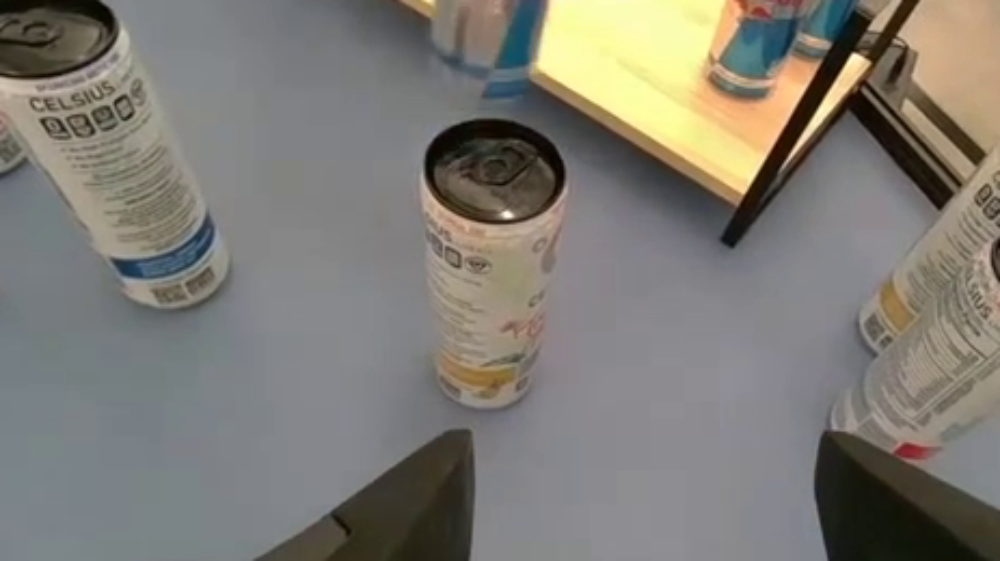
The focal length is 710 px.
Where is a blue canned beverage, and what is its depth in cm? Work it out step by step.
Position in the image: (750, 24)
Edge pixels: (724, 5), (798, 28)
Size in pixels = √((798 - 724)² + (28 - 5)²) = 77 px
Physical size ≈ 5.0 cm
Depth = focal length × physical size / size in pixels = 710 × 5.0 / 77 = 46.1 cm
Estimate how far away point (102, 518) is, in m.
0.322
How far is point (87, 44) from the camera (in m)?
0.270
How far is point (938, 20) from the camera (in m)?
2.264
